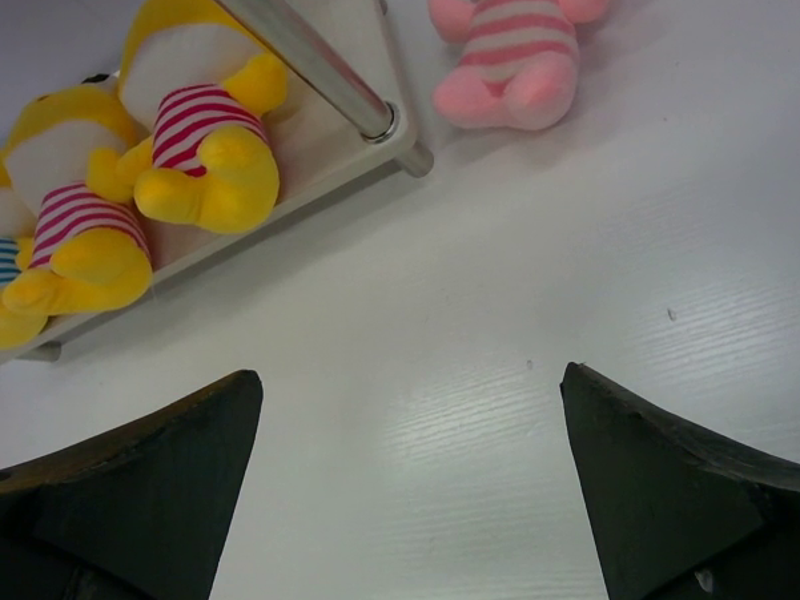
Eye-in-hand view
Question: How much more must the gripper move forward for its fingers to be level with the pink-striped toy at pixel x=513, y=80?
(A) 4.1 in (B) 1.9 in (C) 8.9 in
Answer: (C) 8.9 in

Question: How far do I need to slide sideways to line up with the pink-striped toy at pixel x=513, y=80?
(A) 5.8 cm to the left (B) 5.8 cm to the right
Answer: (B) 5.8 cm to the right

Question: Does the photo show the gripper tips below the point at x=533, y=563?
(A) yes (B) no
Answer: (B) no

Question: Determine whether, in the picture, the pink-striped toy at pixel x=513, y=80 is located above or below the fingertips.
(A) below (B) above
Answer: (B) above

